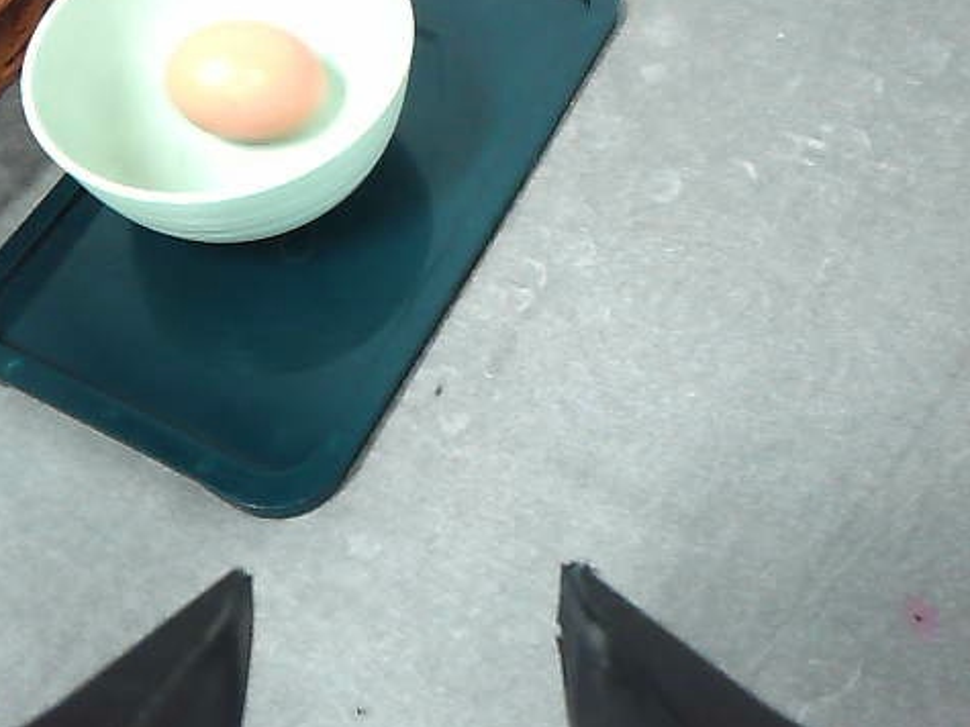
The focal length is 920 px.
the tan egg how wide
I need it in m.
0.054 m
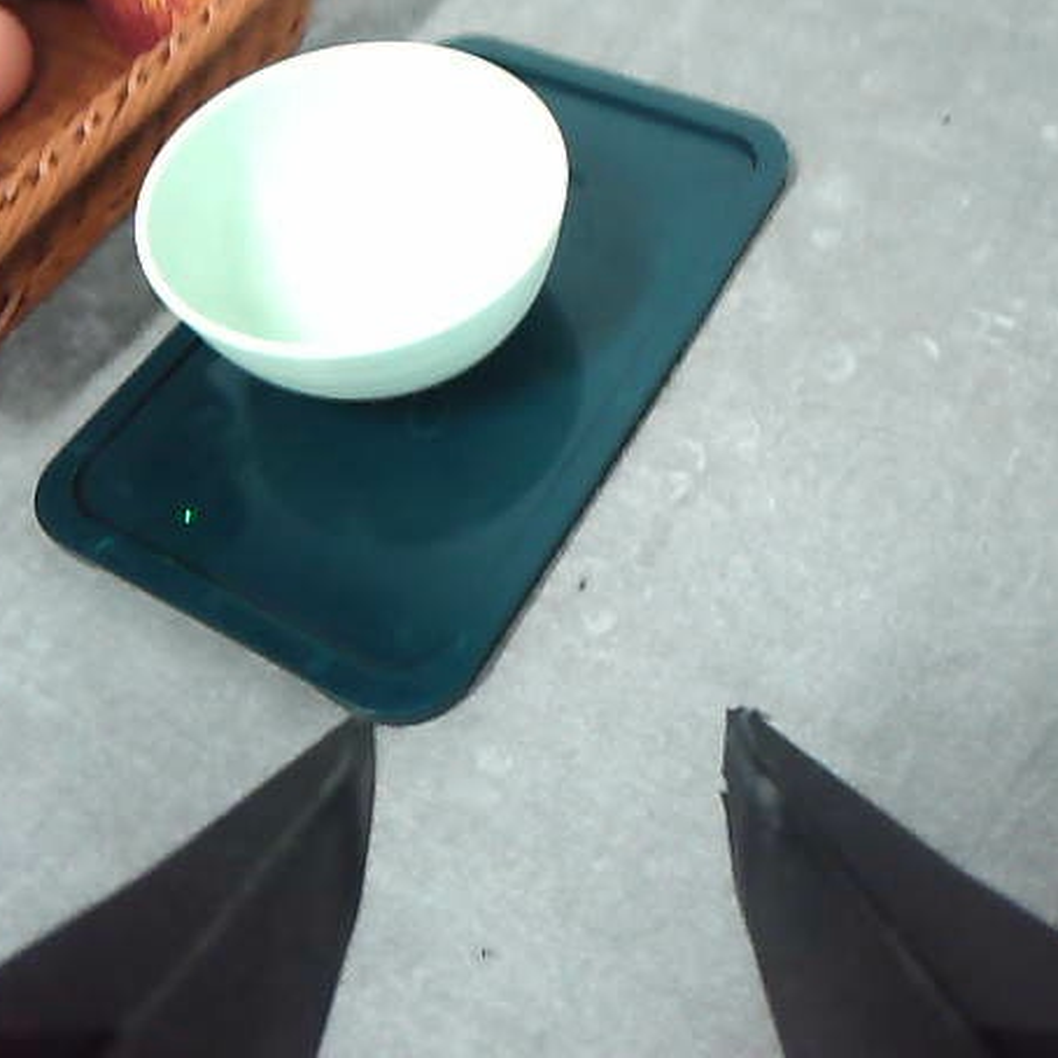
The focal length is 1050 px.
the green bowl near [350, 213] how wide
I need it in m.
0.125 m
